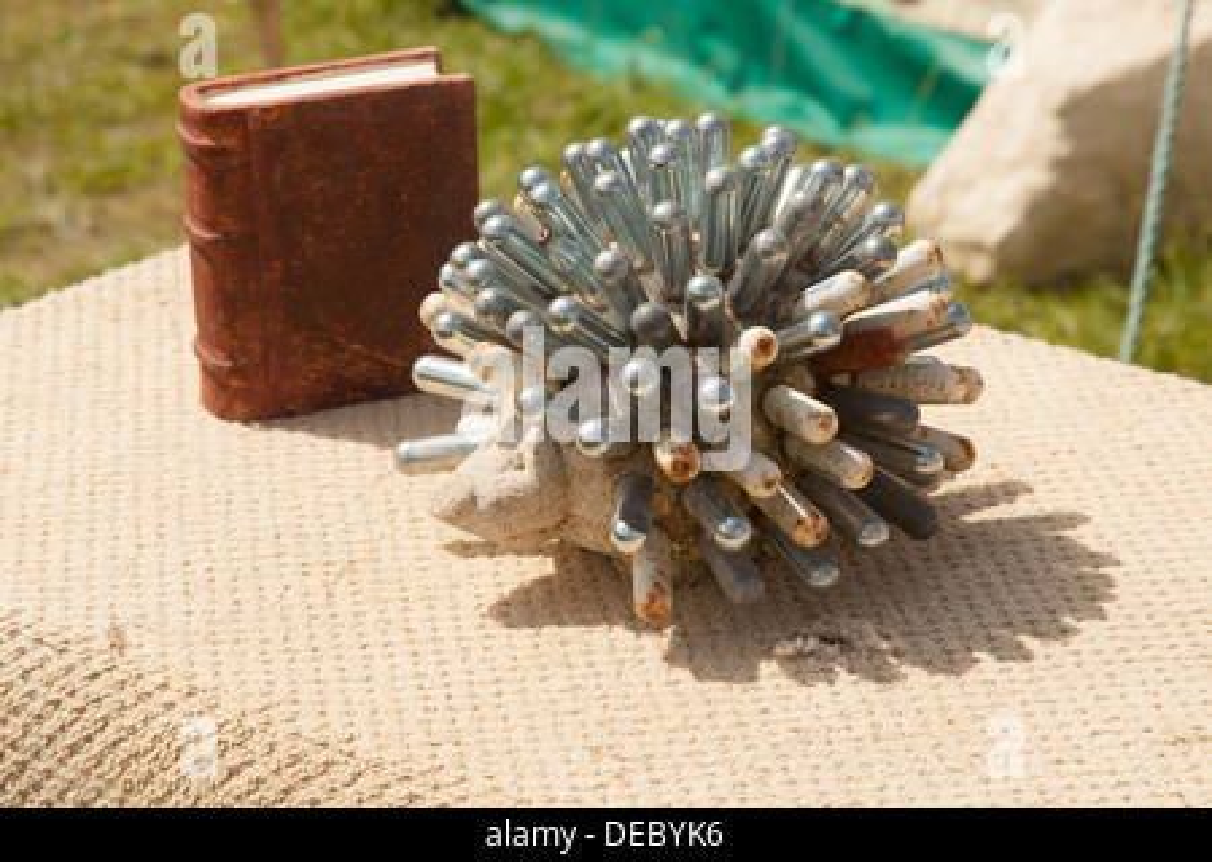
From where the picture was taken, the hedgehog sculpture is about 123 centimetres away.
As far as I can tell, the silver metal cylinder at (720,222) is 125 centimetres from the camera.
The distance between the lens and the brown leather book at (321,224) is 142 centimetres.
The z-distance from the camera to pixel (90,647) is 125 centimetres.
